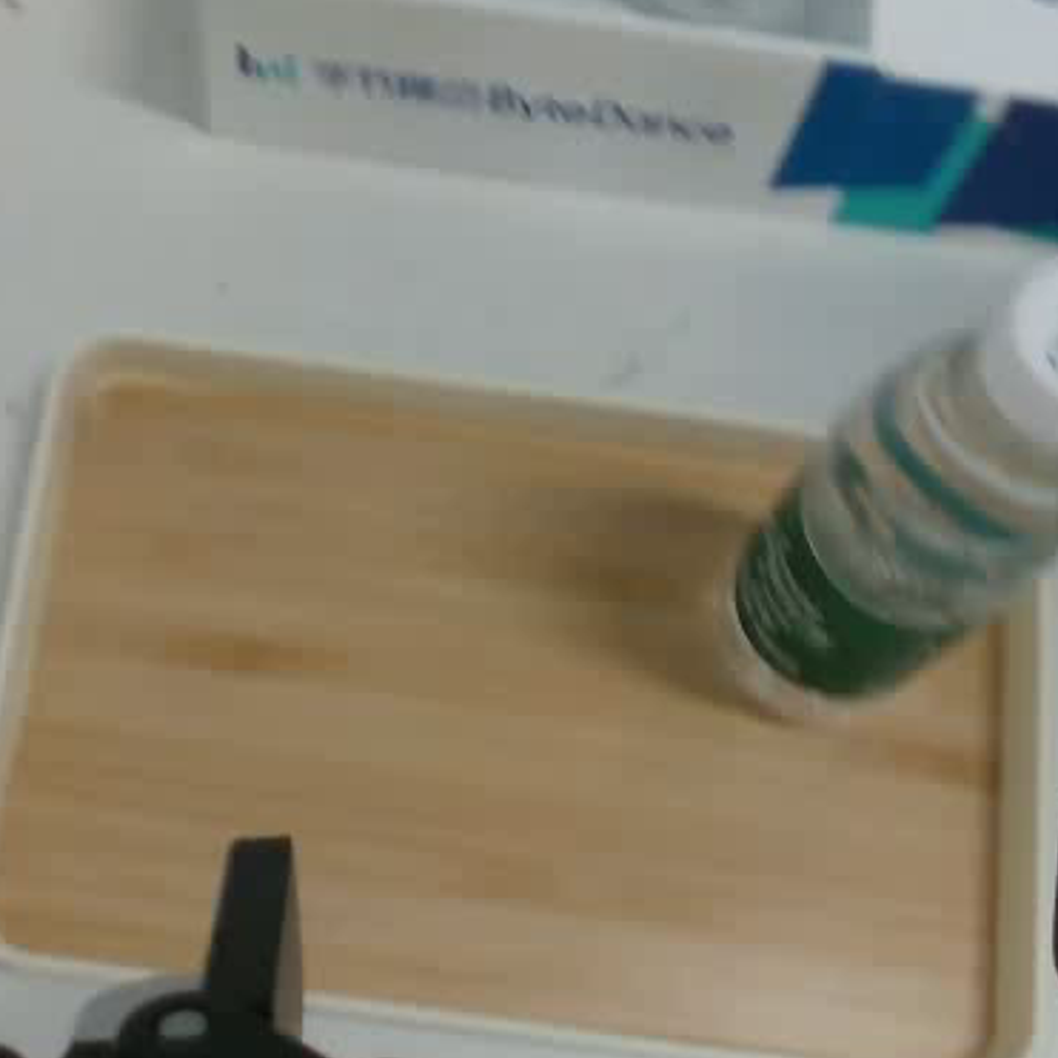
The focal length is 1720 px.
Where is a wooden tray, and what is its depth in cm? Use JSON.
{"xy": [377, 620], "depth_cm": 51.0}
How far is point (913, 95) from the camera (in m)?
0.494
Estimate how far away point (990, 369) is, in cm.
37.5
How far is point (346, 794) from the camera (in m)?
0.495
